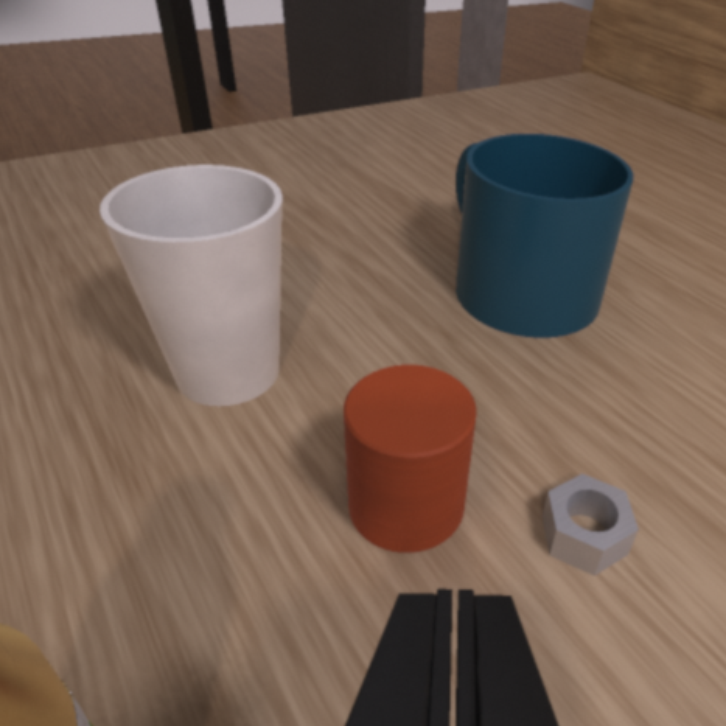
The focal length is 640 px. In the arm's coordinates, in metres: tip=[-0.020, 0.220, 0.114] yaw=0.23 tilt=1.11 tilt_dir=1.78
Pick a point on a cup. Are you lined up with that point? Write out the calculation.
Cup: pixel (205, 277)
Where the gripper would land, going straight down: below the picture
Gap right in the picture ≈ -0.098 m
Gap up in the picture ≈ 0.168 m
Picture right, in the arm's axes = (cos(yaw), sin(yaw)) = (cos(0.23), sin(0.23)) = (0.974, 0.228)
Picture up, in the arm's axes = (-sin(yaw), cos(yaw)) = (-0.228, 0.974)
Move = gap right × picture right + gap up × picture up = -0.098 × (0.974, 0.228) + 0.168 × (-0.228, 0.974) = (-0.134, 0.141) m
Target = tip + move = (-0.020, 0.220) + (-0.134, 0.141) = (-0.154, 0.361) m
Distance to move = √((-0.134)² + 0.141²) = 0.195 m
Lined up (within 0.02 m)? 0.195 ≥ 0.02, so no
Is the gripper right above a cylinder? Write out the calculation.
Cylinder: pixel (408, 456)
Where the gripper would land, going straight down: below the picture
Gap right in the picture ≈ -0.013 m
Gap up in the picture ≈ 0.100 m
Picture right, in the arm's axes = (cos(yaw), sin(yaw)) = (cos(0.23), sin(0.23)) = (0.974, 0.228)
Picture up, in the arm's axes = (-sin(yaw), cos(yaw)) = (-0.228, 0.974)
Move = gap right × picture right + gap up × picture up = -0.013 × (0.974, 0.228) + 0.100 × (-0.228, 0.974) = (-0.035, 0.094) m
Target = tip + move = (-0.020, 0.220) + (-0.035, 0.094) = (-0.055, 0.314) m
Distance to move = √((-0.035)² + 0.094²) = 0.100 m
Lined up (within 0.02 m)? 0.100 ≥ 0.02, so no
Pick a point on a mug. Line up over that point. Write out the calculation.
Mug: pixel (538, 240)
Where the gripper would land, going straight down: below the picture
Gap right in the picture ≈ 0.042 m
Gap up in the picture ≈ 0.246 m
Picture right, in the arm's axes = (cos(yaw), sin(yaw)) = (cos(0.23), sin(0.23)) = (0.974, 0.228)
Picture up, in the arm's axes = (-sin(yaw), cos(yaw)) = (-0.228, 0.974)
Move = gap right × picture right + gap up × picture up = 0.042 × (0.974, 0.228) + 0.246 × (-0.228, 0.974) = (-0.015, 0.249) m
Target = tip + move = (-0.020, 0.220) + (-0.015, 0.249) = (-0.035, 0.469) m
Distance to move = √((-0.015)² + 0.249²) = 0.249 m
Lined up before moving (within 0.02 m)? 0.249 ≥ 0.02, so no
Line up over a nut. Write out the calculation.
Nut: pixel (596, 507)
Where the gripper would land, going straight down: below the picture
Gap right in the picture ≈ 0.064 m
Gap up in the picture ≈ 0.122 m
Picture right, in the arm's axes = (cos(yaw), sin(yaw)) = (cos(0.23), sin(0.23)) = (0.974, 0.228)
Picture up, in the arm's axes = (-sin(yaw), cos(yaw)) = (-0.228, 0.974)
Move = gap right × picture right + gap up × picture up = 0.064 × (0.974, 0.228) + 0.122 × (-0.228, 0.974) = (0.035, 0.133) m
Target = tip + move = (-0.020, 0.220) + (0.035, 0.133) = (0.015, 0.353) m
Distance to move = √(0.035² + 0.133²) = 0.138 m
Lined up before moving (within 0.02 m)? 0.138 ≥ 0.02, so no
